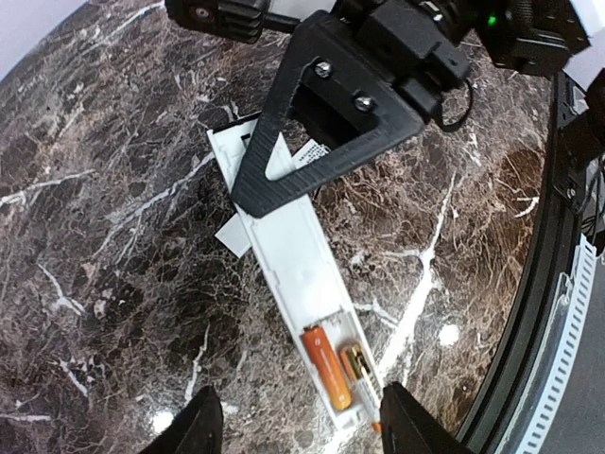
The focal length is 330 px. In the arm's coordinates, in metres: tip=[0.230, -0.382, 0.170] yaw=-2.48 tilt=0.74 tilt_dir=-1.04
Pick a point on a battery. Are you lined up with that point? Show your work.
Battery: pixel (322, 355)
Spot straight below the gripper: (278, 359)
Error right in the picture: about 0.013 m
Error up in the picture: about 0.012 m
Picture right, in the arm's axes = (cos(yaw), sin(yaw)) = (cos(-2.48), sin(-2.48)) = (-0.789, -0.614)
Picture up, in the arm's axes = (-sin(yaw), cos(yaw)) = (0.614, -0.789)
Move = error right * picture right + error up * picture up = 0.013 * (-0.789, -0.614) + 0.012 * (0.614, -0.789) = (-0.003, -0.017) m
Goal = tip + move = (0.230, -0.382) + (-0.003, -0.017) = (0.227, -0.399) m
Distance to move = sqrt((-0.003)^2 + (-0.017)^2) = 0.017 m
Lined up (within 0.02 m)? 0.017 < 0.02, so yes
